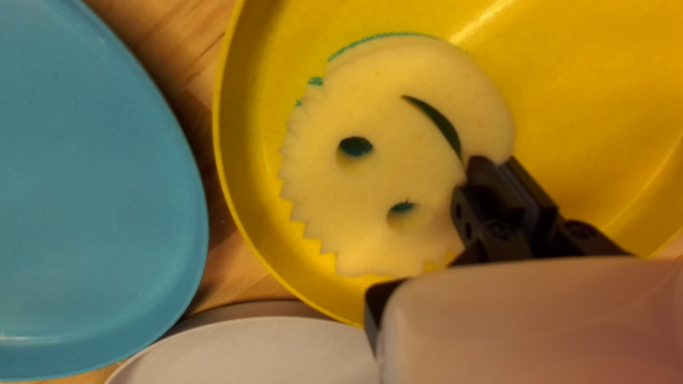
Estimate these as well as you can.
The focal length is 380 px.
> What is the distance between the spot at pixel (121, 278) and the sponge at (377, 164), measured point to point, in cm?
Approximately 17.2 centimeters
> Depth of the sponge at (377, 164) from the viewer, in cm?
Approximately 15.0 centimeters
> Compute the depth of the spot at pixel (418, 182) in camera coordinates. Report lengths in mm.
Approximately 152 millimeters
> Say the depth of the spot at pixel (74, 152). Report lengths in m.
Approximately 0.180 meters
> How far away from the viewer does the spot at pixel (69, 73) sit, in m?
Approximately 0.162 meters
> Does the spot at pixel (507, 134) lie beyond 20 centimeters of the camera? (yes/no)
No
